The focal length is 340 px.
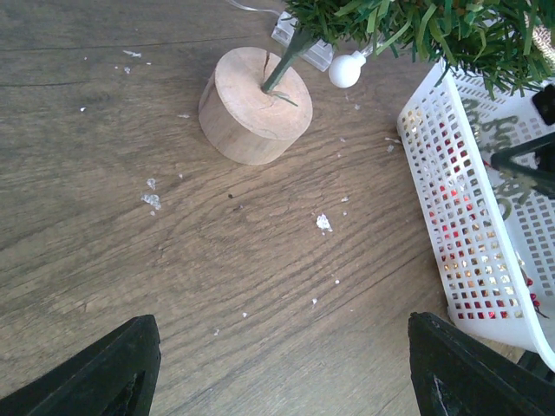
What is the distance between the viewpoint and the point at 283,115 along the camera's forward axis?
29.3 centimetres

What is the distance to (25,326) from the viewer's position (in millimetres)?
204

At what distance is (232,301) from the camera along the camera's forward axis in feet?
0.888

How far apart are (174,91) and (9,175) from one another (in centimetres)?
14.6

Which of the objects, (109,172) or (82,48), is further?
(82,48)

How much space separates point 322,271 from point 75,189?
0.706 feet

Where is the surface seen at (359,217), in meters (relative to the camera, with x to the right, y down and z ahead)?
(0.085, 0.007, 0.367)

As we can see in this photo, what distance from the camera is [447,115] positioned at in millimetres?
354

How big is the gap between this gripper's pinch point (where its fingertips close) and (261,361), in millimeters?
191

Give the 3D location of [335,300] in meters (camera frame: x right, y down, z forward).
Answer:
(0.051, 0.083, 0.318)

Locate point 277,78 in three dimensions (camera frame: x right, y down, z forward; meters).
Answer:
(-0.003, -0.110, 0.280)

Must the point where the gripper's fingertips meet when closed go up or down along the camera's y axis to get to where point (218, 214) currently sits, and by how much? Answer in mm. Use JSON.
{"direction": "up", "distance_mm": 32}

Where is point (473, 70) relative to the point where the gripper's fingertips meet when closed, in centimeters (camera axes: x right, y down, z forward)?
(10.3, -11.0, 8.6)

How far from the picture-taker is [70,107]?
0.258m

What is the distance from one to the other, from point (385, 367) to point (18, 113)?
369 millimetres

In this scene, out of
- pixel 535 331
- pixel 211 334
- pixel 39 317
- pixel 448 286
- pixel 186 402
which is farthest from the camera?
pixel 448 286

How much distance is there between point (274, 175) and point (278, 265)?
0.088 m

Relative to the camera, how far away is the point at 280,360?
27.3 cm

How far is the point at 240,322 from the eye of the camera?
0.268 m

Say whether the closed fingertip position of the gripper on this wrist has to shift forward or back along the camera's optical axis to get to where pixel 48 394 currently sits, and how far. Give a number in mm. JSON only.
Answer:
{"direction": "back", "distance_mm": 40}

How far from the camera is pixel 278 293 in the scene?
29.2 centimetres

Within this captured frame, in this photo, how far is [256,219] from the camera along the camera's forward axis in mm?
304

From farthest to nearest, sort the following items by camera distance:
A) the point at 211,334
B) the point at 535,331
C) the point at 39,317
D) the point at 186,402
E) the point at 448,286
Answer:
the point at 448,286 → the point at 535,331 → the point at 211,334 → the point at 186,402 → the point at 39,317

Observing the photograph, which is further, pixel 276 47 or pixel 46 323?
pixel 276 47

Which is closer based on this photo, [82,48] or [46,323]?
[46,323]

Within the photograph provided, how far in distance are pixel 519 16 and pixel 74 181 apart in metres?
0.284

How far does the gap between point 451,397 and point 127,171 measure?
10.07 inches
